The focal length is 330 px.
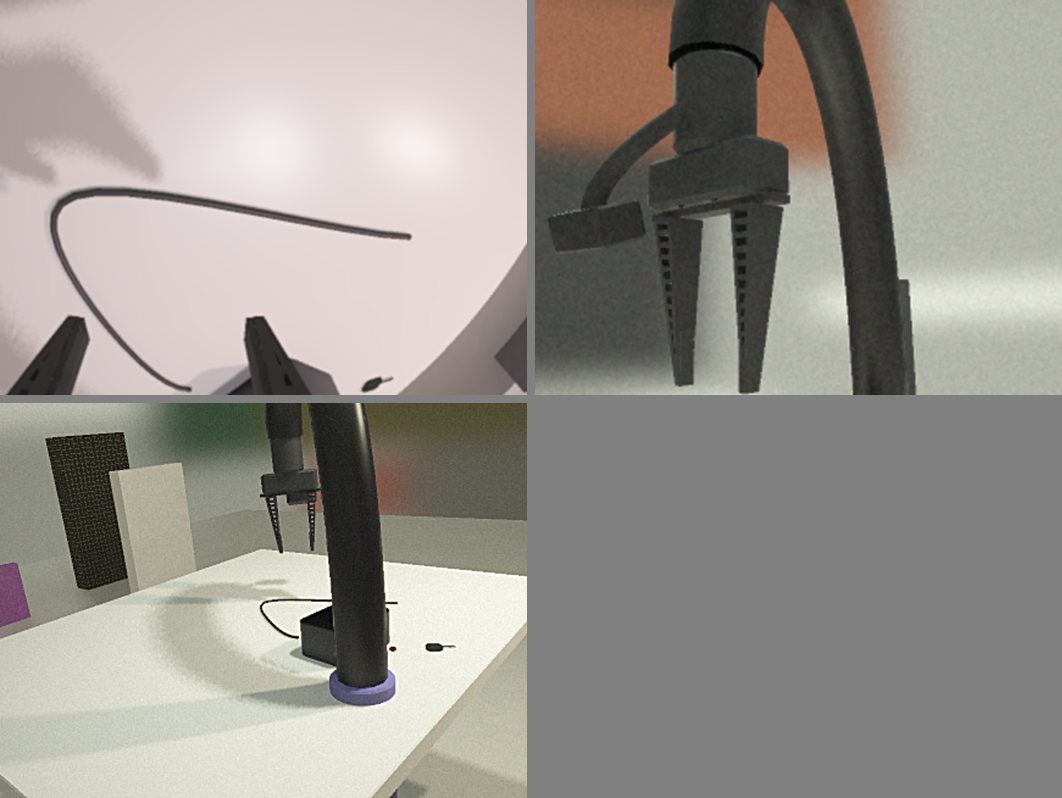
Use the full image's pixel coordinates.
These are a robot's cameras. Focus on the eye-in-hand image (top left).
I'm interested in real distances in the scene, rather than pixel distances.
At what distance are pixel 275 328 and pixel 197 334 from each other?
0.065 meters

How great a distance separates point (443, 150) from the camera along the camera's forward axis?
244 millimetres

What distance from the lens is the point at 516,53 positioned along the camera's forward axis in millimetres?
234

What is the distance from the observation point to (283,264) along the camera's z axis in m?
0.242

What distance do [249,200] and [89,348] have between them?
0.189m

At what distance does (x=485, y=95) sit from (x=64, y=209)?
350mm

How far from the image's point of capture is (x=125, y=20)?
154 mm

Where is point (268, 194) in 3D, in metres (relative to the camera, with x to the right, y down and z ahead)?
(0.004, -0.002, 0.217)

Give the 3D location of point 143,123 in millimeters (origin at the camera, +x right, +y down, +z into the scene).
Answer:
(-70, -44, 179)

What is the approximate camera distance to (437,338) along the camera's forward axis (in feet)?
1.155

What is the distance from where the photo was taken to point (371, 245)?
0.845 feet

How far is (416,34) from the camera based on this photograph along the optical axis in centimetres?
20.2

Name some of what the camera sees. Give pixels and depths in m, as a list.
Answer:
- key [374, 384]: 0.348 m

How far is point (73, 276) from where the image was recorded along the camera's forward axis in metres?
0.198

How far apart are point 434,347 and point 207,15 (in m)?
0.438
